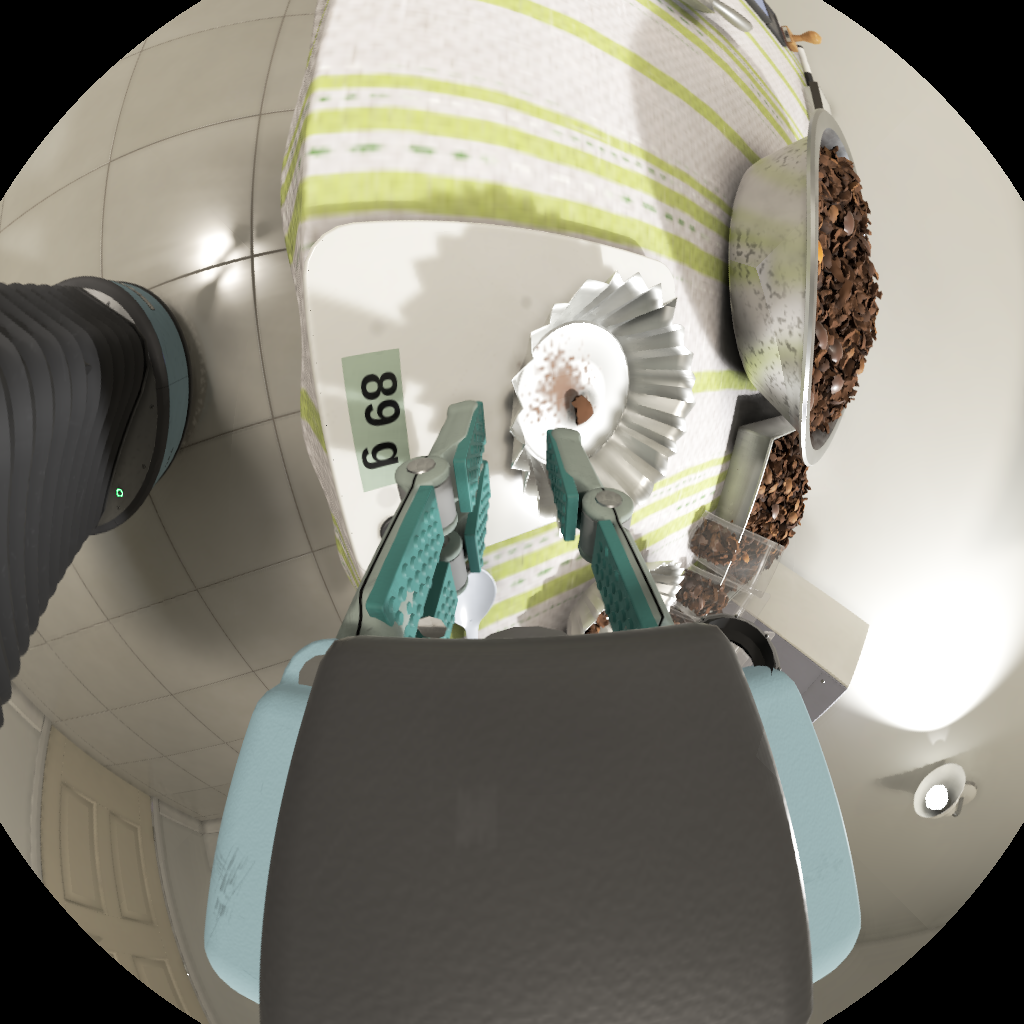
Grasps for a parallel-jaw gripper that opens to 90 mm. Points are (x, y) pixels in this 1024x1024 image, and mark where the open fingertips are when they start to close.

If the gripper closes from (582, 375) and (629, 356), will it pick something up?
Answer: No

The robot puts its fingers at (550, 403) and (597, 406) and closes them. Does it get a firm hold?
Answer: No

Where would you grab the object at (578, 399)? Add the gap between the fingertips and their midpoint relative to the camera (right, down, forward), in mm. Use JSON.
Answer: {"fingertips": [[556, 419], [599, 397]], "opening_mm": 33, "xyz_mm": [37, -58, 194]}

